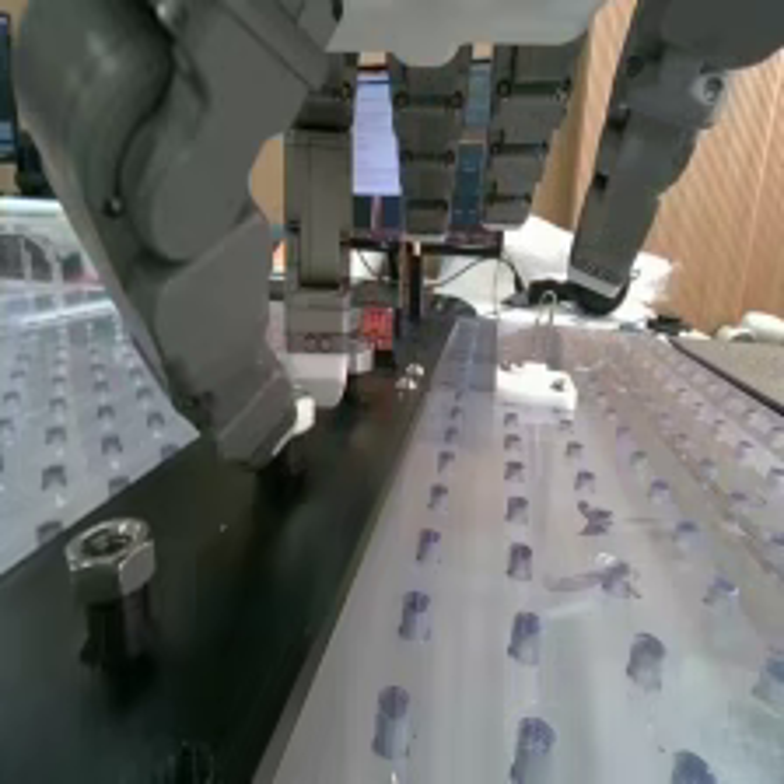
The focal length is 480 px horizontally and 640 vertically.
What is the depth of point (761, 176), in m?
2.205
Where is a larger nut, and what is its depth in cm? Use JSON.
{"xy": [113, 558], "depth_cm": 7.7}
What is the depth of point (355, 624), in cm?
10.0
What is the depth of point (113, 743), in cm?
6.7
